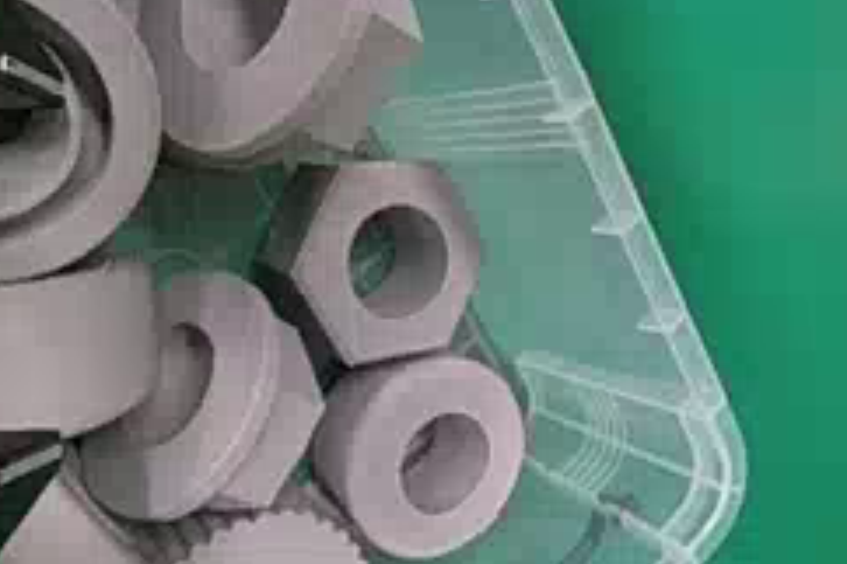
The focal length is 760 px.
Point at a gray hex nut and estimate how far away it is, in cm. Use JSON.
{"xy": [390, 320], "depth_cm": 33.3}
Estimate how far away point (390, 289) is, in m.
0.373
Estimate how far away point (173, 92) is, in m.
0.249
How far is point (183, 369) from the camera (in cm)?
30.7
